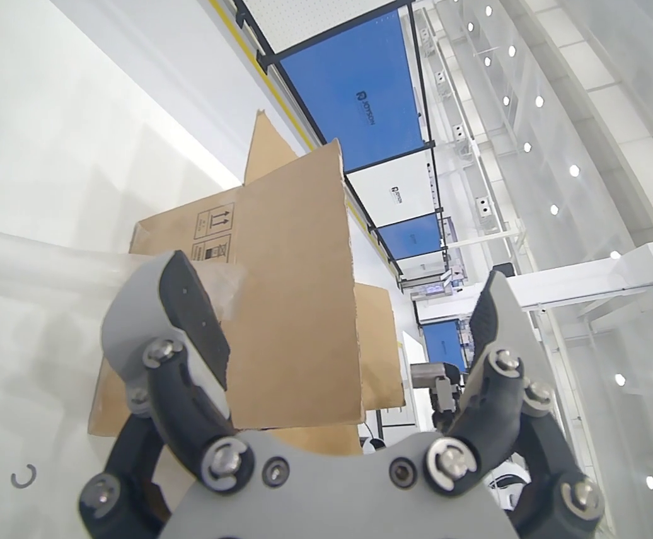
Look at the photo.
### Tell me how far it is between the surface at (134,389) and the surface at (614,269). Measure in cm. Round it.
564

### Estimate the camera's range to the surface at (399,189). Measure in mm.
3624

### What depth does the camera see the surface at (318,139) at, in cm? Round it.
294

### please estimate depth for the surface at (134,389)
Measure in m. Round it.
0.08

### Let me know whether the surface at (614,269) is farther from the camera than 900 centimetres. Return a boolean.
false

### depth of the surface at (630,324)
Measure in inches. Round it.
173

